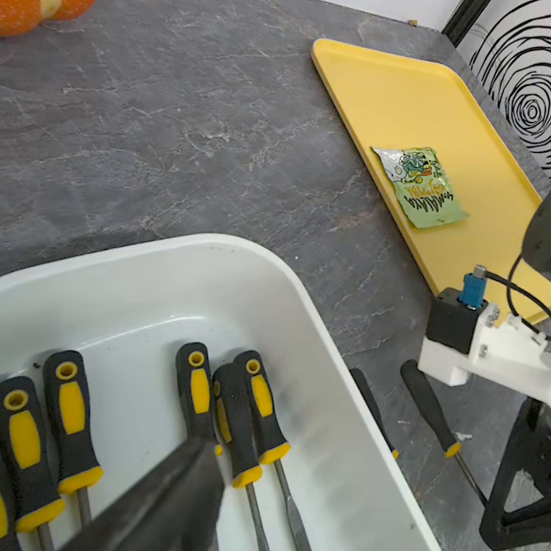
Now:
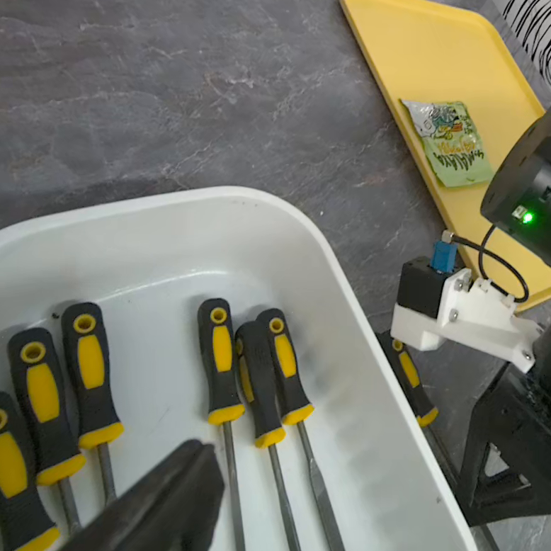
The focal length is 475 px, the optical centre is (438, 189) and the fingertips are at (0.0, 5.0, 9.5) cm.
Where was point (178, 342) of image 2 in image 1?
[156, 386]
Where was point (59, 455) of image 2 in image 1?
[38, 501]
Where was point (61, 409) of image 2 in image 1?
[42, 455]
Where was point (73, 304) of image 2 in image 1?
[55, 353]
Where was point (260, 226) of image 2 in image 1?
[237, 271]
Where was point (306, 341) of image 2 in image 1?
[282, 381]
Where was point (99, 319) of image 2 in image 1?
[80, 366]
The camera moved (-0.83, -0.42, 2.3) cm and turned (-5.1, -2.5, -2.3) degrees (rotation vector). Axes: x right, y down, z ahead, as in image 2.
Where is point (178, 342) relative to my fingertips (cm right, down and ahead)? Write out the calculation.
In image 1: (156, 386)
Lens distortion: small, but non-square pixels can throw off triangulation
Estimated depth ~ 25.4 cm
Right of the camera ~ -13.9 cm
Down from the camera ~ 7.7 cm
Offset = (right, down, depth) - fingertips = (-13.9, 7.7, 25.4) - (0.0, 5.0, 9.5) = (-13.9, 2.7, 15.9) cm
Is that point where the fingertips would close? no
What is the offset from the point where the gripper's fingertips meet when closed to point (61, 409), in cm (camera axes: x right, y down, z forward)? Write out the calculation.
In image 1: (42, 455)
Lens distortion: small, but non-square pixels can throw off triangulation
Estimated depth ~ 20.2 cm
Right of the camera ~ -16.1 cm
Down from the camera ~ 8.8 cm
Offset = (right, down, depth) - fingertips = (-16.1, 8.8, 20.2) - (0.0, 5.0, 9.5) = (-16.1, 3.8, 10.7) cm
Is that point where the fingertips would close? no
